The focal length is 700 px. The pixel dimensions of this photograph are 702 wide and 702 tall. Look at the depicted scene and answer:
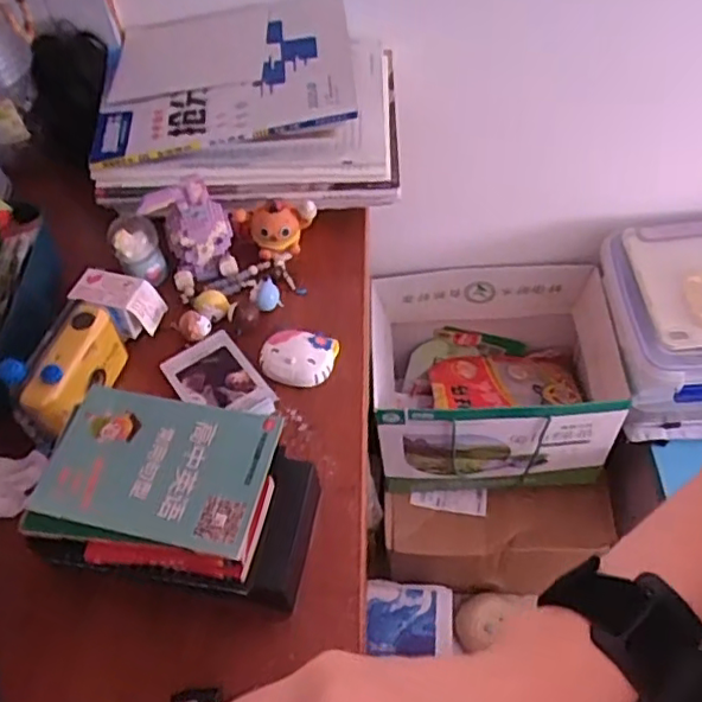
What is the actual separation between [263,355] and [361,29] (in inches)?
15.77

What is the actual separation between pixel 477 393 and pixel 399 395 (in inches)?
5.83

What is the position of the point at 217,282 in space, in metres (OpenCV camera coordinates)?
(-0.128, -0.066, 0.670)

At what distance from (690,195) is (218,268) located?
2.166 feet

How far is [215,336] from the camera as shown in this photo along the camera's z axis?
24.73 inches

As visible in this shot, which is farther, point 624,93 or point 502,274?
point 502,274

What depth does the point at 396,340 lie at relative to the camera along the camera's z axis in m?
1.24

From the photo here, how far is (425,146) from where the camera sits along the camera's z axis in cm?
90.1

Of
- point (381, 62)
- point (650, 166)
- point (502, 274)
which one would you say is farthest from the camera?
point (502, 274)

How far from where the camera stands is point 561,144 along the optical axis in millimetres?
832

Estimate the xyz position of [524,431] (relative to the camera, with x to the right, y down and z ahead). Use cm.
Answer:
(24.7, 11.4, 99.1)

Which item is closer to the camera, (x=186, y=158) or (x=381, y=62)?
(x=186, y=158)

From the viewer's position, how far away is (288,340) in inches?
24.28

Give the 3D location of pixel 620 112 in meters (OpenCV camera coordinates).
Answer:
(0.296, -0.262, 0.766)

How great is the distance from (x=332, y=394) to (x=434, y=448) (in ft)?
1.54

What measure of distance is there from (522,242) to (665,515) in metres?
0.77

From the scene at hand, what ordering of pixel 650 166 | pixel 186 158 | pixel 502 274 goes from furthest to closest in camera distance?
1. pixel 502 274
2. pixel 650 166
3. pixel 186 158

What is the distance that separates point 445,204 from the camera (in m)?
0.98

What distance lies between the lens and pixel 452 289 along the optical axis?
1130 mm

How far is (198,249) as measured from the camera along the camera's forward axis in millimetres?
651

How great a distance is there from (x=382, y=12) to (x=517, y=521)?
0.82 m

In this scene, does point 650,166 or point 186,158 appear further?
point 650,166

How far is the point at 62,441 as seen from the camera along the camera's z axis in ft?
1.59
